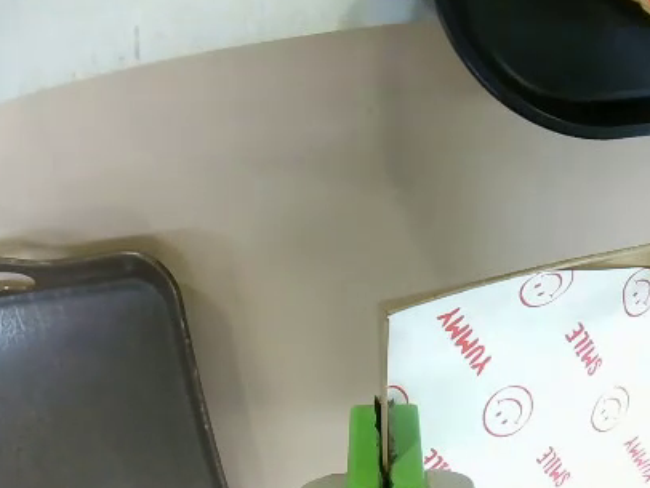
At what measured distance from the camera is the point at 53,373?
1.146 feet

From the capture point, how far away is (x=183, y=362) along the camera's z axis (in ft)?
1.12

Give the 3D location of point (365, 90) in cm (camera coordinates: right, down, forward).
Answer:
(2.2, -8.6, 31.8)

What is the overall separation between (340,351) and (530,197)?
0.14 metres

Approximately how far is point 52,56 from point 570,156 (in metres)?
1.07

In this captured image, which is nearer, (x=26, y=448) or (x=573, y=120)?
(x=573, y=120)

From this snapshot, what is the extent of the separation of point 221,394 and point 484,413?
0.754 ft

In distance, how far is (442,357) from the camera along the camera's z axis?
0.14 m

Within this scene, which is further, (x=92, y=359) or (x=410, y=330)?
(x=92, y=359)

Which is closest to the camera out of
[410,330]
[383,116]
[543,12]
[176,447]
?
[410,330]

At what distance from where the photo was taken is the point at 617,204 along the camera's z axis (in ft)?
1.06

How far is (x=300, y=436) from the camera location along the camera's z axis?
353 mm

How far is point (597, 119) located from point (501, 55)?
1.62 inches

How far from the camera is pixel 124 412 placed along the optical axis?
35.0 cm

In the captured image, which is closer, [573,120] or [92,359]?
[573,120]

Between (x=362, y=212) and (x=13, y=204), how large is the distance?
22.1 cm

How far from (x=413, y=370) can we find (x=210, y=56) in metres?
0.24

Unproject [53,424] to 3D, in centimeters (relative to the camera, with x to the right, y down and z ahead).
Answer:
(-18.8, 12.1, 35.5)

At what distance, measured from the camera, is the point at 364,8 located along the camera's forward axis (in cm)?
102.5

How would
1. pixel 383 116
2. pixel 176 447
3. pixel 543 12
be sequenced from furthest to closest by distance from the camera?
pixel 176 447, pixel 383 116, pixel 543 12

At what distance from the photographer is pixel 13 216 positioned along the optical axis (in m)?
0.34

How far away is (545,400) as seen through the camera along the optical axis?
15.7 cm

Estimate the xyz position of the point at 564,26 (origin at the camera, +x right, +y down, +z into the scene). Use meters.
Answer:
(0.083, -0.078, 0.184)
